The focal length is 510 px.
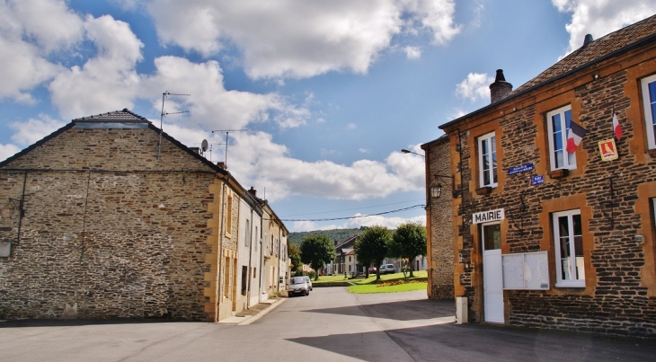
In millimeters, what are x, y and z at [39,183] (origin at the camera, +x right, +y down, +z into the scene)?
(-10243, 96, 18062)

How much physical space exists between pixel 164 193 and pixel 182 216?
1056mm

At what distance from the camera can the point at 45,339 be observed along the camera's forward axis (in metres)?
11.7

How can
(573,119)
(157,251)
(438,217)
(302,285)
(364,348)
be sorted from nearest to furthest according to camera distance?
(364,348) → (573,119) → (157,251) → (438,217) → (302,285)

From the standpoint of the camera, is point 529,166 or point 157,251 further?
point 157,251

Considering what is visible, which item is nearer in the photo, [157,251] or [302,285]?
[157,251]

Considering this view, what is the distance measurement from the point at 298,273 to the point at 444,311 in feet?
177

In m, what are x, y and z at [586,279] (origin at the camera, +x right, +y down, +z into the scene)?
(5.88, 2.25, 11.59)

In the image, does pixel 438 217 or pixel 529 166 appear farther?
pixel 438 217

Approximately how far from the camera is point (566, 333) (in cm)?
1159

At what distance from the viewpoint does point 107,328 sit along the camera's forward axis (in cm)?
1448

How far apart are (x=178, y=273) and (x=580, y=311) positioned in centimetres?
1234

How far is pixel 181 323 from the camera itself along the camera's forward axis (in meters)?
16.0

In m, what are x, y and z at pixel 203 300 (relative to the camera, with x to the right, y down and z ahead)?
(-4.19, 4.03, 17.17)

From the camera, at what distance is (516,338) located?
442 inches

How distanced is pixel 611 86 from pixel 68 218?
56.0ft

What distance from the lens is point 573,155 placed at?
12336 mm

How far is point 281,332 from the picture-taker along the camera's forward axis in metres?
13.6

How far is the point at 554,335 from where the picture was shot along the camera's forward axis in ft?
37.4

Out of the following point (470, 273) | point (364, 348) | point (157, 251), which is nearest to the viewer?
point (364, 348)

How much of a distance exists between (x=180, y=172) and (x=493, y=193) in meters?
10.7

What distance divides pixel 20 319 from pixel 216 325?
694cm

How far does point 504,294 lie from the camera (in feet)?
45.4
